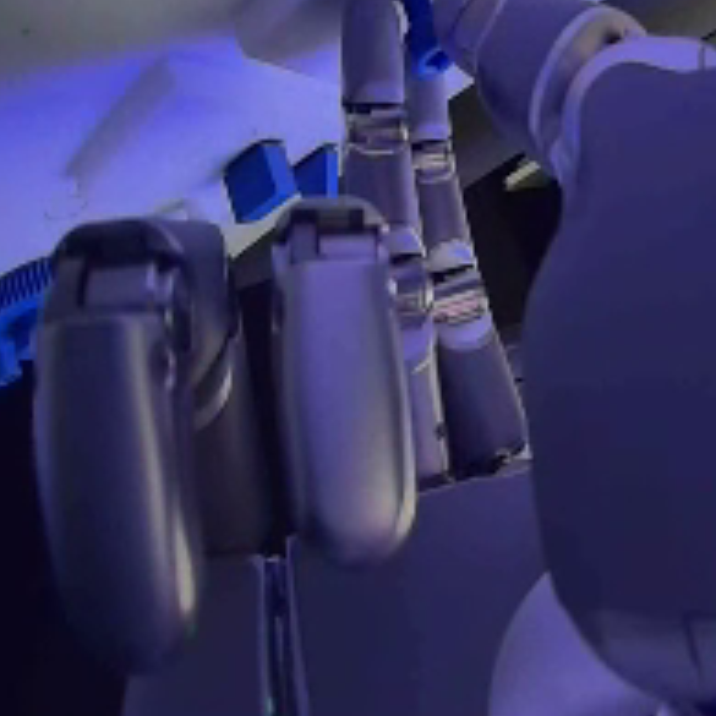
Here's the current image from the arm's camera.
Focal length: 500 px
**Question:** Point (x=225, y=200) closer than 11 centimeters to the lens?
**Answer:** no

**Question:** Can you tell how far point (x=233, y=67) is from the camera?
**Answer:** 13.1 centimeters

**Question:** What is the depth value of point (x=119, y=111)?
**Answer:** 12.6 centimeters

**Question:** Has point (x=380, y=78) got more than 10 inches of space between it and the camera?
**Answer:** no

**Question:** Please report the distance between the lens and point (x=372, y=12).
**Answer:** 11.2 centimeters

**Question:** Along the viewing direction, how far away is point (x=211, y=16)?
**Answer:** 10.8 centimeters

